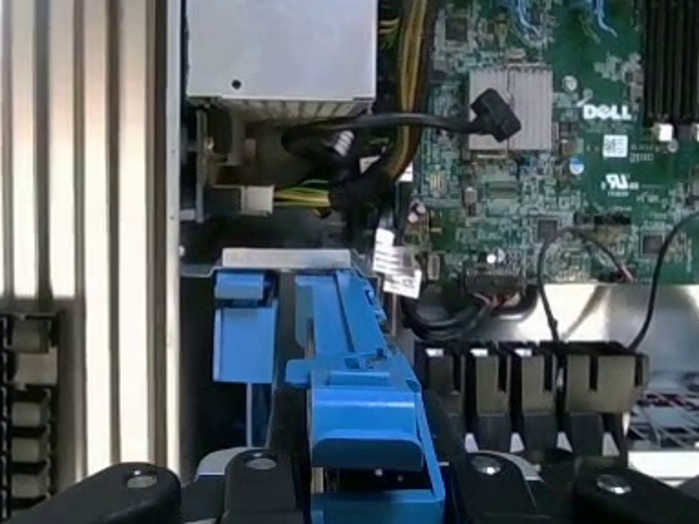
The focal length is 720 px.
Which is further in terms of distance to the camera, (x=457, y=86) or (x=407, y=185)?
(x=457, y=86)

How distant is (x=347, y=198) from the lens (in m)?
0.318

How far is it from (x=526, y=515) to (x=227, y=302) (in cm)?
16.6

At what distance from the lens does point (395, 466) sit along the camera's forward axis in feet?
0.383

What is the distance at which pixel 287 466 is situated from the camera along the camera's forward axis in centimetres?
10.9

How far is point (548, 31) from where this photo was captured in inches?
15.15

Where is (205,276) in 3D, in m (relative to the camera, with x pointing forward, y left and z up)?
(0.249, 0.050, -0.005)

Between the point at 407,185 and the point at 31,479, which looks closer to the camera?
the point at 407,185

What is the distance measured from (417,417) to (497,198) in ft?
0.941

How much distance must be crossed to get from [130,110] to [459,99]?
0.181 metres

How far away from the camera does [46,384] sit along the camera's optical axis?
381 mm

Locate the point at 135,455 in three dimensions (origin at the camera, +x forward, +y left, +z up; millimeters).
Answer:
(410, 122, -110)

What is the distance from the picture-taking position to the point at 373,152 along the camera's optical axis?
390 mm

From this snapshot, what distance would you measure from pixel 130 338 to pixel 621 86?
30.5cm

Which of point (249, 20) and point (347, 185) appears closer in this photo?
point (249, 20)

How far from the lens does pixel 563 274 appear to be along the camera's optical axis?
1.322 feet

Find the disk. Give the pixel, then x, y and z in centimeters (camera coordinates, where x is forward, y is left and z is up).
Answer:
[369,435], at (11.7, -0.3, -2.8)

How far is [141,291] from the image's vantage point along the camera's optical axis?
1.318 ft
